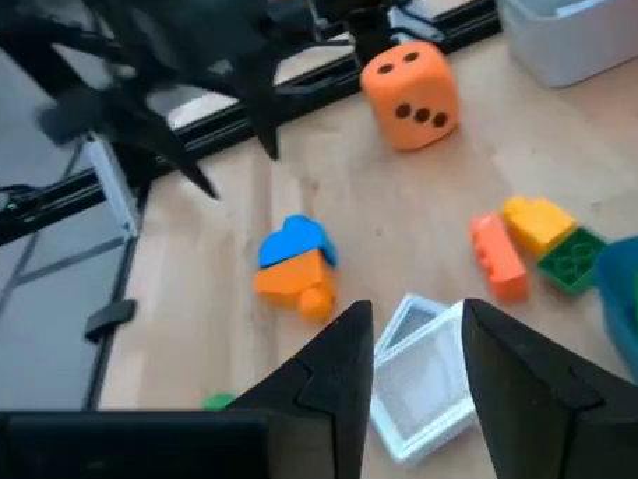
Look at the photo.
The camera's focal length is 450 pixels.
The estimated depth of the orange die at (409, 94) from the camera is 42.2cm.
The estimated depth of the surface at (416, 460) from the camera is 25.9cm.
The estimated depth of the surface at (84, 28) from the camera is 52.1cm.
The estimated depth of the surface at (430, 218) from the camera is 40.4cm.
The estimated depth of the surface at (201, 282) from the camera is 48.3cm.
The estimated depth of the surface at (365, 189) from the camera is 46.6cm.
